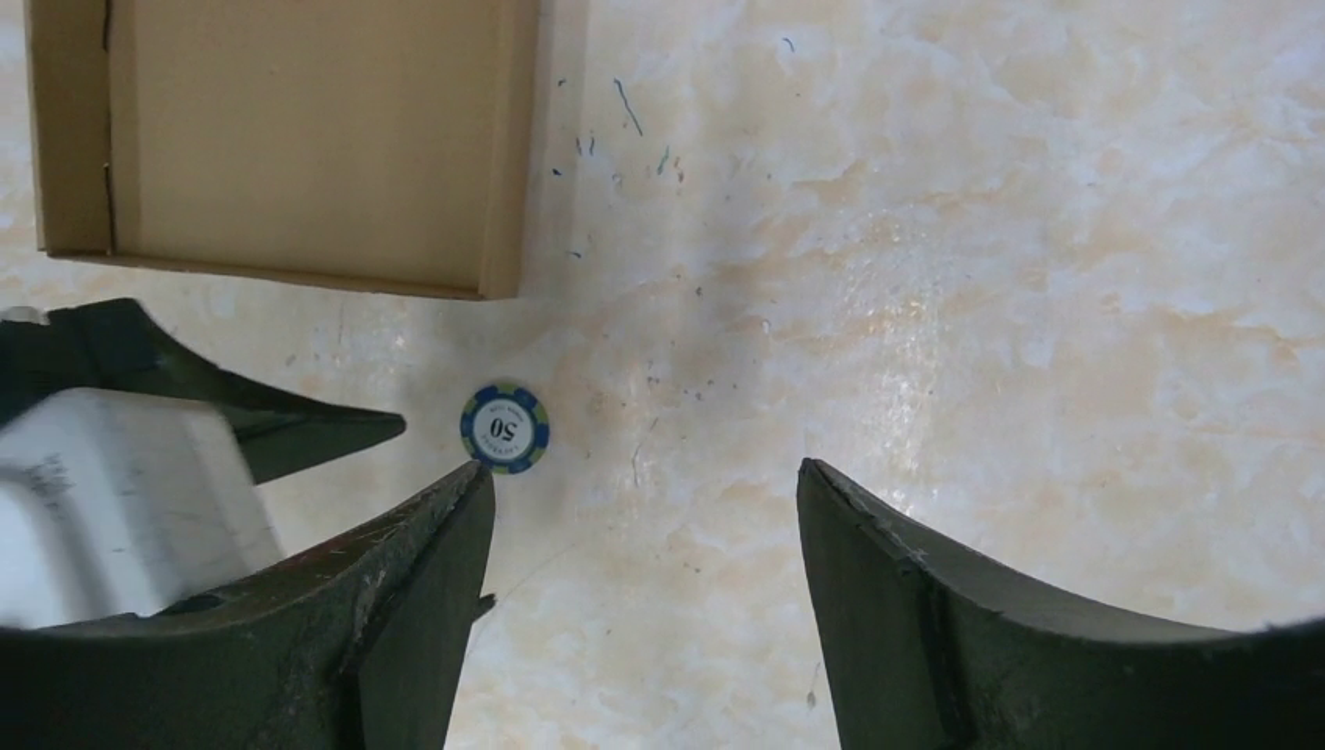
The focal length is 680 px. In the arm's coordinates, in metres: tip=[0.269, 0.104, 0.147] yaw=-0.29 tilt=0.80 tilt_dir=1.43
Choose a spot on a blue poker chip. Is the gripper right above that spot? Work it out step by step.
Blue poker chip: at (503, 421)
Spot straight below the gripper: (698, 402)
Error right in the image ≈ -0.085 m
Error up in the image ≈ -0.010 m
Image right, in the arm's axes = (cos(yaw), sin(yaw)) = (cos(-0.29), sin(-0.29)) = (0.958, -0.286)
Image up, in the arm's axes = (-sin(yaw), cos(yaw)) = (0.286, 0.958)
Move = error right * image right + error up * image up = -0.085 * (0.958, -0.286) + (-0.010) * (0.286, 0.958) = (-0.084, 0.015) m
Target = tip + move = (0.269, 0.104) + (-0.084, 0.015) = (0.185, 0.119) m
Distance to move = sqrt((-0.084)^2 + 0.015^2) = 0.085 m
Lined up (within 0.02 m)? 0.085 >= 0.02, so no
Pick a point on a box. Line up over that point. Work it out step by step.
Box: at (283, 139)
Spot straight below the gripper: (698, 402)
Error right in the image ≈ -0.181 m
Error up in the image ≈ 0.111 m
Image right, in the arm's axes = (cos(yaw), sin(yaw)) = (cos(-0.29), sin(-0.29)) = (0.958, -0.286)
Image up, in the arm's axes = (-sin(yaw), cos(yaw)) = (0.286, 0.958)
Move = error right * image right + error up * image up = -0.181 * (0.958, -0.286) + 0.111 * (0.286, 0.958) = (-0.142, 0.158) m
Target = tip + move = (0.269, 0.104) + (-0.142, 0.158) = (0.127, 0.262) m
Distance to move = sqrt((-0.142)^2 + 0.158^2) = 0.212 m
Lined up before moving (within 0.02 m)? 0.212 >= 0.02, so no
